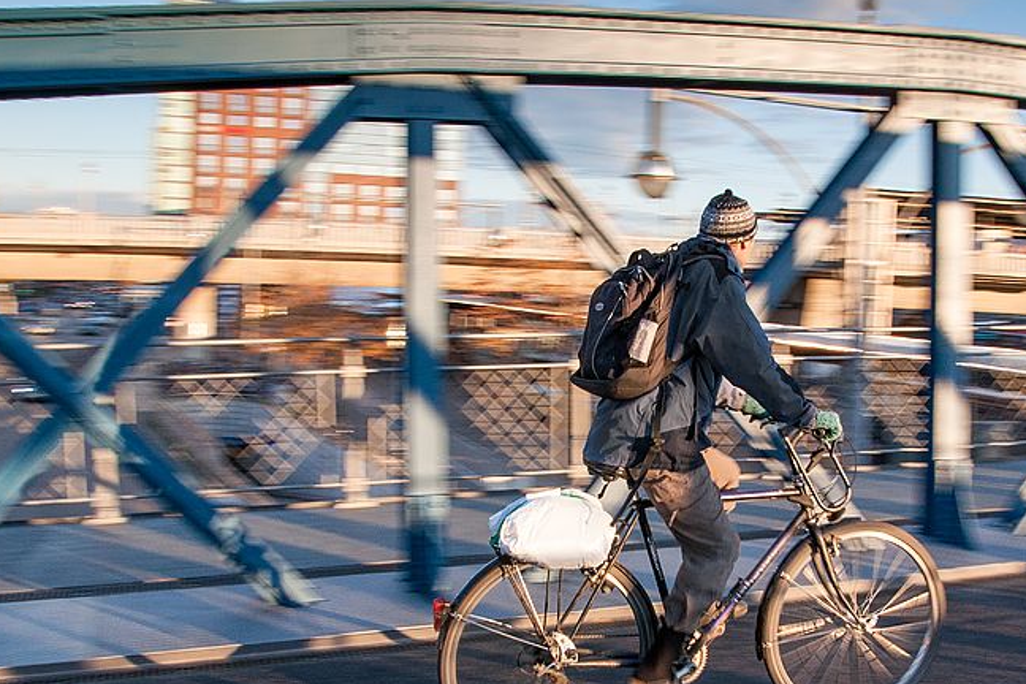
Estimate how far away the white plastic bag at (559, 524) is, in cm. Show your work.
Edges: (489, 533), (614, 527)
Actual size ≈ 39.0 cm
Size in the image = √((614 - 489)² + (533 - 527)²) = 125 px
Focal length ≈ 1530 px
Distance = focal length × actual size / size in the image = 1530 × 39.0 / 125 = 477.4 cm
